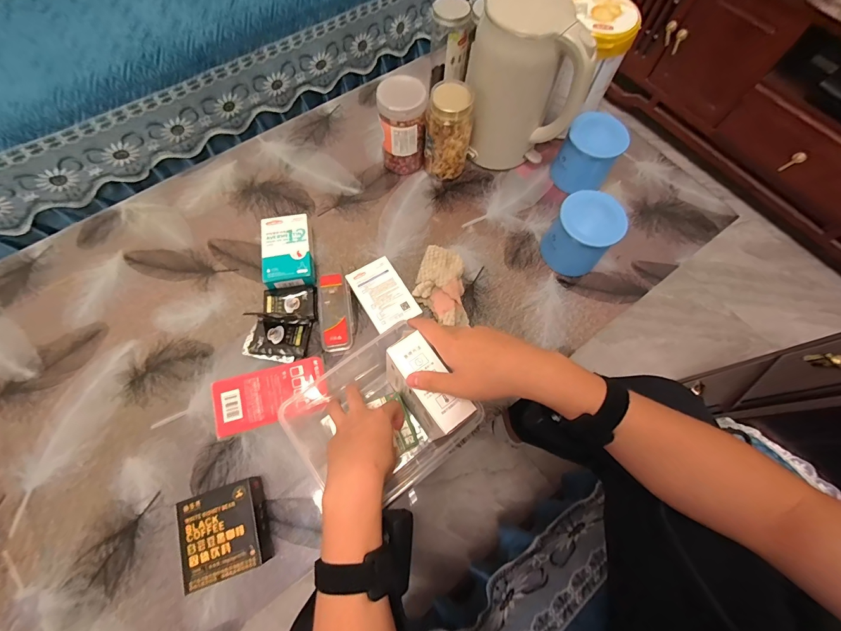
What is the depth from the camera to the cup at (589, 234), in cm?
59.9
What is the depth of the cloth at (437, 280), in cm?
58.4
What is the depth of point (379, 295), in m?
0.581
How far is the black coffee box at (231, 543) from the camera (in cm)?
45.3
